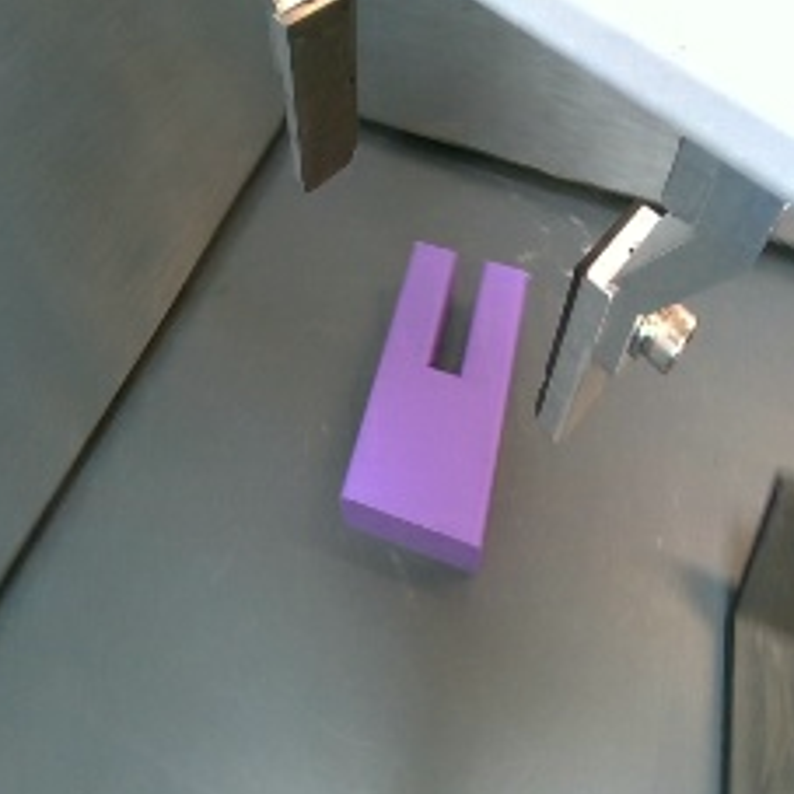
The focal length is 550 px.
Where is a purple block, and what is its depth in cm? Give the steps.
Location: (421, 466)
Endpoints: (372, 388), (501, 421)
Size in the image = √((501 - 372)² + (421 - 388)²) = 133 px
Real size ≈ 5.1 cm
Depth = focal length × real size / size in the image = 550 × 5.1 / 133 = 21.1 cm
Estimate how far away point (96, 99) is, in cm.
23.8
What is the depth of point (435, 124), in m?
0.301
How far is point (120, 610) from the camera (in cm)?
20.1
